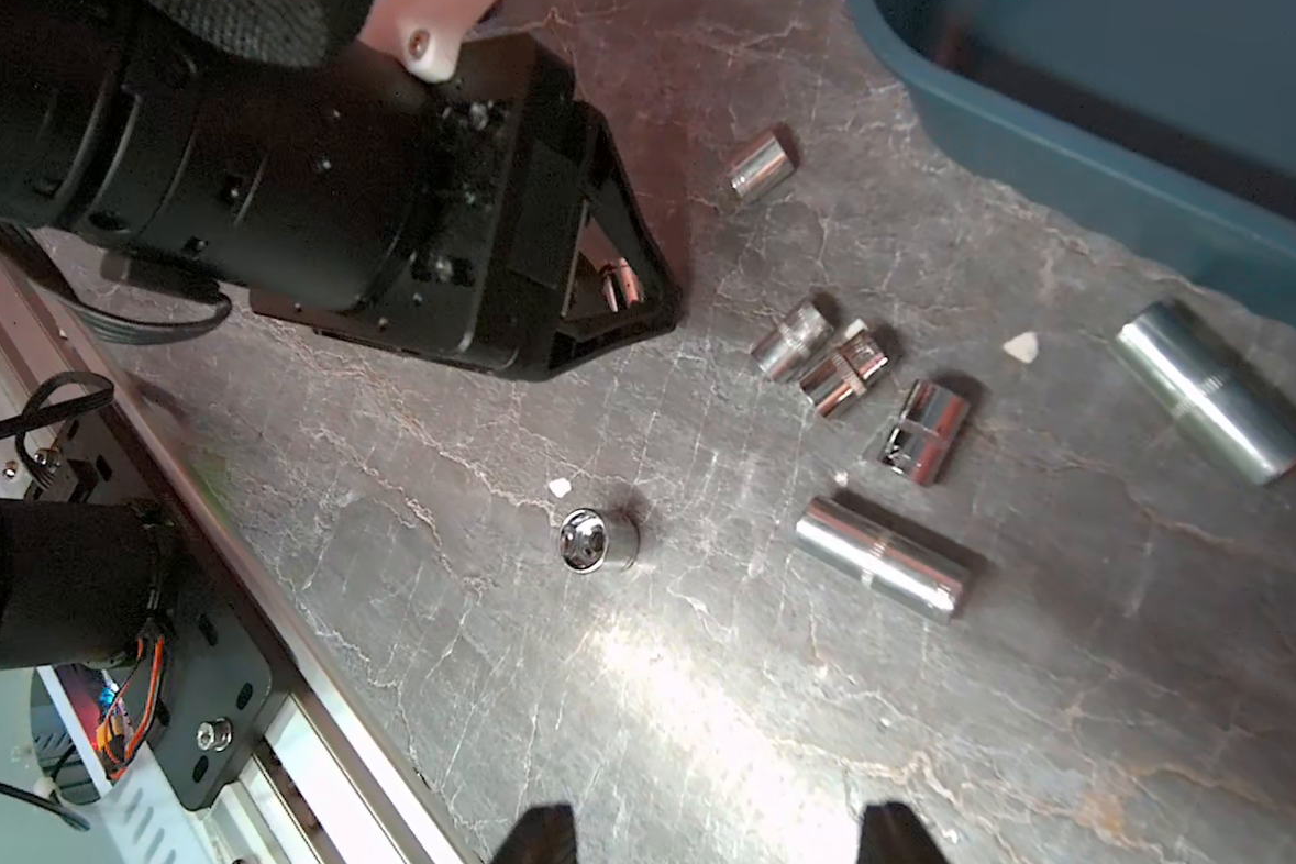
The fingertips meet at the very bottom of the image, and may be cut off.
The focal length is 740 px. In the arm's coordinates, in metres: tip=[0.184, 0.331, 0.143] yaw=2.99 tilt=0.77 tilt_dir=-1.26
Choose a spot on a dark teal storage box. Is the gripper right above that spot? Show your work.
Dark teal storage box: at (1213, 4)
Spot straight below the gripper: (889, 714)
Gap right in the picture: about 0.098 m
Gap up in the picture: about 0.180 m
Picture right, in the arm's axes = (cos(yaw), sin(yaw)) = (cos(2.99), sin(2.99)) = (-0.989, 0.151)
Picture up, in the arm's axes = (-sin(yaw), cos(yaw)) = (-0.151, -0.989)
Move = gap right * picture right + gap up * picture up = 0.098 * (-0.989, 0.151) + 0.180 * (-0.151, -0.989) = (-0.124, -0.163) m
New position = tip + move = (0.184, 0.331) + (-0.124, -0.163) = (0.060, 0.168) m
Distance to move = sqrt((-0.124)^2 + (-0.163)^2) = 0.205 m
Lined up (within 0.02 m)? 0.205 >= 0.02, so no
